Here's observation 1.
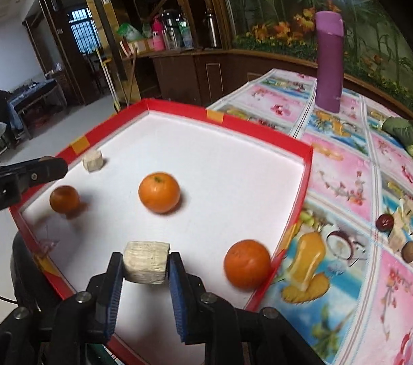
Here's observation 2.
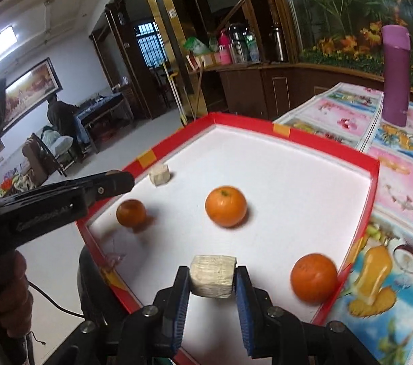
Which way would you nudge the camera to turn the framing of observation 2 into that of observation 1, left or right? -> Right
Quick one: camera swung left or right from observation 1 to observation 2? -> Left
